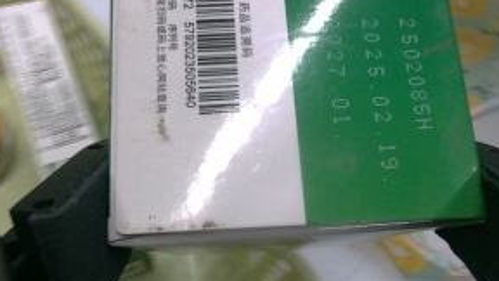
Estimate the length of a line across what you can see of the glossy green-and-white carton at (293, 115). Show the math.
Actual size ≈ 7.0 cm
Edges: (111, 115), (468, 115)
Size in the image = 468 − 111 = 357 px
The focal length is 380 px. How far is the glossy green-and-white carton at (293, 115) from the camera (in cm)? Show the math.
Distance = focal length × actual size ÷ size in the image = 380 × 7.0 ÷ 357 = 7.5 cm
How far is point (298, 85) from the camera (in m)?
0.074
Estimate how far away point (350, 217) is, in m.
0.069
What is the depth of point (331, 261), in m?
0.271
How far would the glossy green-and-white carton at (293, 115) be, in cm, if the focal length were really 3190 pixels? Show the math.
Distance = focal length × actual size ÷ size in the image = 3190 × 7.0 ÷ 357 = 62.5 cm
